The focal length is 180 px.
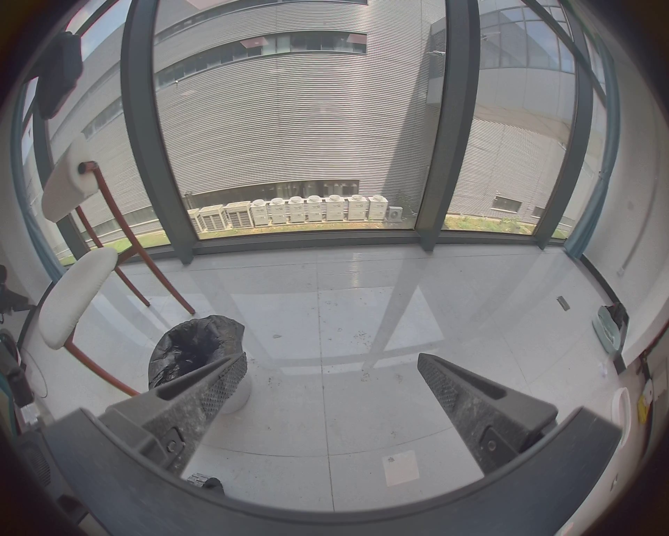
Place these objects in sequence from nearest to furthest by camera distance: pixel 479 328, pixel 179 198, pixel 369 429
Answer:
pixel 369 429 → pixel 479 328 → pixel 179 198

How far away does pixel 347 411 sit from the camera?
44.9cm

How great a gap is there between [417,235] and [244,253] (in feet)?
3.449

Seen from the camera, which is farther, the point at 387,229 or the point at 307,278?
the point at 387,229

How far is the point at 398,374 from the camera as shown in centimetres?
52.8

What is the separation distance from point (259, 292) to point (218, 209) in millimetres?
570

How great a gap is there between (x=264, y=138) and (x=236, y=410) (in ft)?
3.567

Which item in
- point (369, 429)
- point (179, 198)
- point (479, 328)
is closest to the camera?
point (369, 429)

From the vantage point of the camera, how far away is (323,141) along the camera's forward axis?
75.6 cm

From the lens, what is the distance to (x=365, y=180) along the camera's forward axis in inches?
35.49

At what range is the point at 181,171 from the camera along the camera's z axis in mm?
718

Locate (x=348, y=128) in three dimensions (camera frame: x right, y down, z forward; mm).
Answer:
(65, -664, 723)

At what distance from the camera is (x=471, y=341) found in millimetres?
592

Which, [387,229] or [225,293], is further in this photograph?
[387,229]

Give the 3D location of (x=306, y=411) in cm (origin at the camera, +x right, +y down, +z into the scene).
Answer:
(-8.2, 41.8, 44.7)

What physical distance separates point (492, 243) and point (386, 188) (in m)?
0.972

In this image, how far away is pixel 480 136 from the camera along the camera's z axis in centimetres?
71.1

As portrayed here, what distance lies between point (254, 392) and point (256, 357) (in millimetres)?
118

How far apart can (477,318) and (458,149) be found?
0.781 m

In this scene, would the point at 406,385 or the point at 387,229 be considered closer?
the point at 406,385

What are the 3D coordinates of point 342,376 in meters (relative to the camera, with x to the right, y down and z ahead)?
(0.024, 0.342, 0.532)

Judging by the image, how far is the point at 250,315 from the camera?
683mm

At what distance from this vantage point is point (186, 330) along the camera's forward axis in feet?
1.275
